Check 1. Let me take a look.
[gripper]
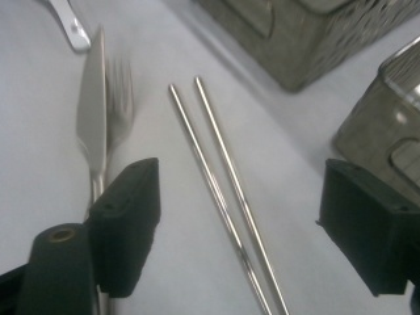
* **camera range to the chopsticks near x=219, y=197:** 196 mm
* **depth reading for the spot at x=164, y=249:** 183 mm
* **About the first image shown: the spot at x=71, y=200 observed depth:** 197 mm
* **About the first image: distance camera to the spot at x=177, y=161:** 208 mm
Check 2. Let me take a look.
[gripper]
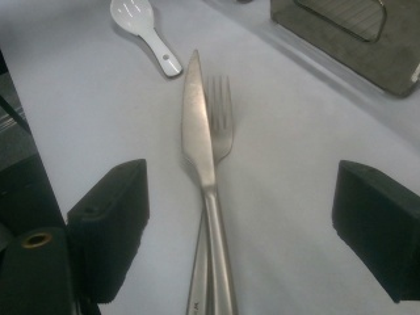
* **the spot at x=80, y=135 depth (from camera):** 240 mm
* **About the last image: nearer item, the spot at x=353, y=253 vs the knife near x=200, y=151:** The spot at x=353, y=253
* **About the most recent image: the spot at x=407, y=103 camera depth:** 206 mm
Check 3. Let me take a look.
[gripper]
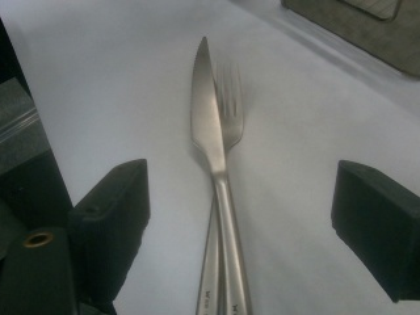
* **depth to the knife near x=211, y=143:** 186 mm
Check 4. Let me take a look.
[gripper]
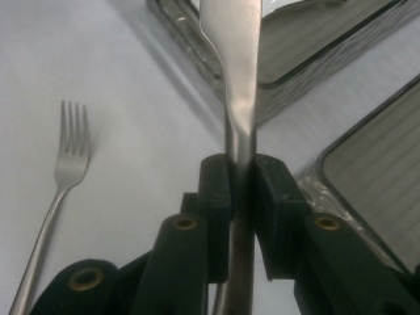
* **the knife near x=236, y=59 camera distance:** 90 mm
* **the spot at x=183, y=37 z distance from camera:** 207 mm
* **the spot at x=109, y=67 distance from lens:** 236 mm
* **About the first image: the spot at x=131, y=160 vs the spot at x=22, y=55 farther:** The spot at x=22, y=55
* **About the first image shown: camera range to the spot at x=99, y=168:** 191 mm
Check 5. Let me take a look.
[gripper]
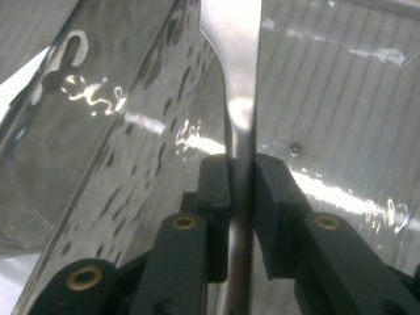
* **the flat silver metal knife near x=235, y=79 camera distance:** 90 mm
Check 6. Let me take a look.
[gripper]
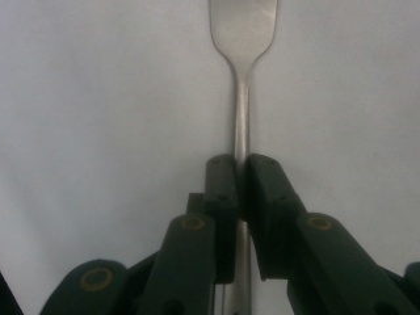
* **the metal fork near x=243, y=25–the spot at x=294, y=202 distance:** 68 mm
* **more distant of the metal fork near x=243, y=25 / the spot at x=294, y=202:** The metal fork near x=243, y=25
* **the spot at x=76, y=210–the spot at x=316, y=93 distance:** 102 mm
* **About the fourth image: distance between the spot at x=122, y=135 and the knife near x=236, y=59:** 154 mm
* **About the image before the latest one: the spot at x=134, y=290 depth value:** 61 mm
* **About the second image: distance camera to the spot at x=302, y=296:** 154 mm
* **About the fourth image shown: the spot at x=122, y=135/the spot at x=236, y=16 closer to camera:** The spot at x=236, y=16
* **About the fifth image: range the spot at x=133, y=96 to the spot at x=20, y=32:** 171 mm
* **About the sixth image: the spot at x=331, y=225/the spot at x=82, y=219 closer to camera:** The spot at x=331, y=225
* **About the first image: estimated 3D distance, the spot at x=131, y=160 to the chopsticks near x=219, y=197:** 69 mm
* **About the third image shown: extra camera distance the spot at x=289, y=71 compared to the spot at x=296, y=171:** 45 mm
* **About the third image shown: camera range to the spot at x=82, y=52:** 298 mm
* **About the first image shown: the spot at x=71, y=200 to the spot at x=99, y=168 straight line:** 31 mm
